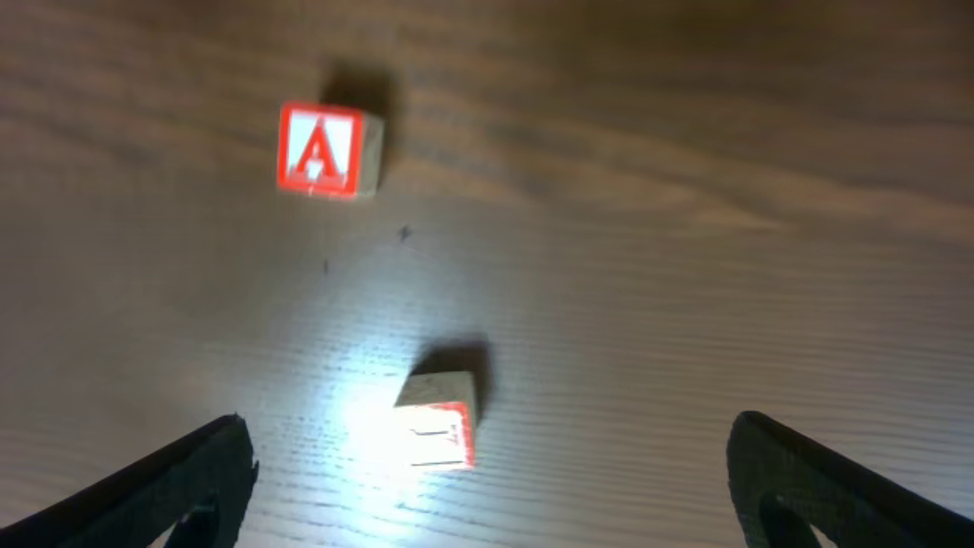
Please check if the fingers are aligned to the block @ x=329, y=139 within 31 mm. no
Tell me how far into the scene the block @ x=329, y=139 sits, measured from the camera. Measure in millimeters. approx. 171 mm
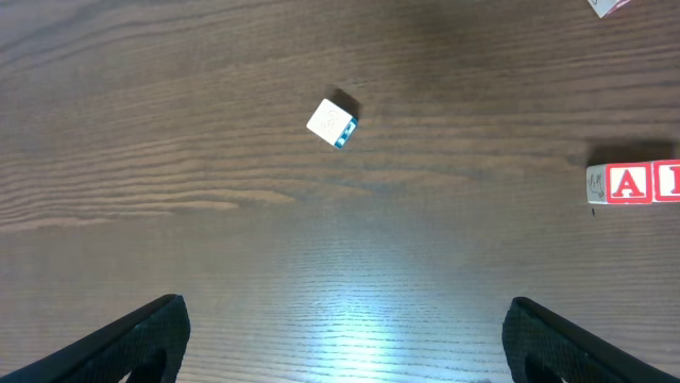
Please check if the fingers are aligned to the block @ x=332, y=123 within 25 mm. yes
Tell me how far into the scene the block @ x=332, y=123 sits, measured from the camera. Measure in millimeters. approx. 296 mm
